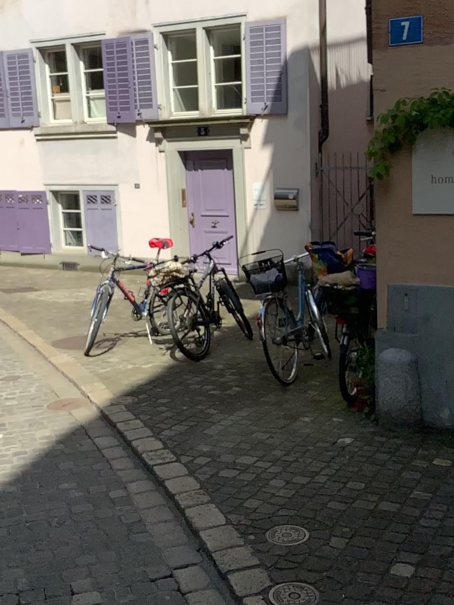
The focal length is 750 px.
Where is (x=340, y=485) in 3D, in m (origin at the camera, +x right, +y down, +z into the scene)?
(0.57, 0.92, 3.84)

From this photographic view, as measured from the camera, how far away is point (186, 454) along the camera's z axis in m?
4.43

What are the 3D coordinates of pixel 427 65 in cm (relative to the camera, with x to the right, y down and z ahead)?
(119, -140, 432)

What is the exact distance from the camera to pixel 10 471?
4.34 meters

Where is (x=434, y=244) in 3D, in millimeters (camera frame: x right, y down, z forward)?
(1279, -357, 4560)

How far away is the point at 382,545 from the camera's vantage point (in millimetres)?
3189

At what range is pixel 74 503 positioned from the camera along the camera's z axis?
12.8ft

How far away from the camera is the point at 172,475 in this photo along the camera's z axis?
4150mm

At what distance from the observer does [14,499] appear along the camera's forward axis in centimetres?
396

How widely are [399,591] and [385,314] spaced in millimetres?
2248

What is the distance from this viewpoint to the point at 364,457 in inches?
167

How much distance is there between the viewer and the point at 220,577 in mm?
3068

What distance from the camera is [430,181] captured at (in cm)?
446
